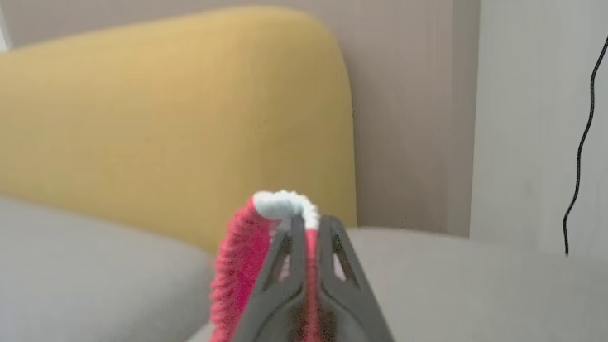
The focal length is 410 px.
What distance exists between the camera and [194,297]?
54.1 centimetres

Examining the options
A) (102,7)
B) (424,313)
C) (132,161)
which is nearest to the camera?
(424,313)

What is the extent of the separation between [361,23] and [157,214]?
0.505 m

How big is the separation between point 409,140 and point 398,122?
4.0cm

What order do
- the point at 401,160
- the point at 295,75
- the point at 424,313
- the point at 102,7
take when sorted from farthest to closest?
the point at 102,7 → the point at 401,160 → the point at 295,75 → the point at 424,313

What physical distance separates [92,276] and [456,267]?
18.40 inches

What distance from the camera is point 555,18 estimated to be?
2.644ft

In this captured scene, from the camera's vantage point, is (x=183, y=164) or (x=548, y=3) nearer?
(x=183, y=164)

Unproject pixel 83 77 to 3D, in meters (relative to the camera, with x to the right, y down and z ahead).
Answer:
(-0.399, -0.170, 0.746)

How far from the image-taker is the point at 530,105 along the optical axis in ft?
2.864

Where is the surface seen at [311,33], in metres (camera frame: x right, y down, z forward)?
(0.013, -0.225, 0.677)

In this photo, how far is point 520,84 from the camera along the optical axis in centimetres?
87.2

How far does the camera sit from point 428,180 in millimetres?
787

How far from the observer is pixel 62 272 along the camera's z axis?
545mm

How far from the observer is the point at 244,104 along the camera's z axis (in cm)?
57.6

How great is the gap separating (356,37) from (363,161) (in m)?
0.240

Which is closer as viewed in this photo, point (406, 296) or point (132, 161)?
point (406, 296)

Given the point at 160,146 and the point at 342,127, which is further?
the point at 342,127

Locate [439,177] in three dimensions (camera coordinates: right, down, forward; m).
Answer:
(0.262, 0.013, 0.777)

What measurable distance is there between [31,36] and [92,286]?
1.212 metres

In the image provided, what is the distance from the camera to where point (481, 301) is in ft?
1.238

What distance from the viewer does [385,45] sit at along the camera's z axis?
0.745 m

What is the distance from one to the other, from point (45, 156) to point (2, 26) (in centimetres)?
85.7
